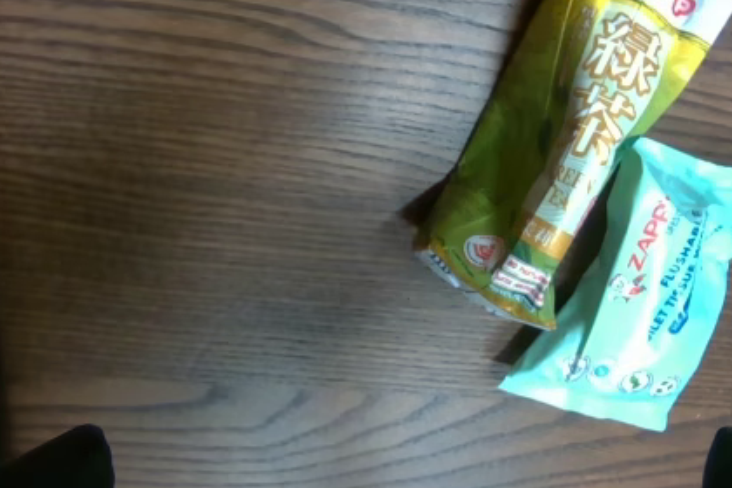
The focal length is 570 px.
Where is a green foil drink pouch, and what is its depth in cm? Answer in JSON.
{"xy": [633, 13], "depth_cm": 17.2}
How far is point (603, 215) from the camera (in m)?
0.241
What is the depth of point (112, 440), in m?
0.251
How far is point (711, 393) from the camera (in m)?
0.278
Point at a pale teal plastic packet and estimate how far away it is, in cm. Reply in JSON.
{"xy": [607, 368], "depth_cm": 23.2}
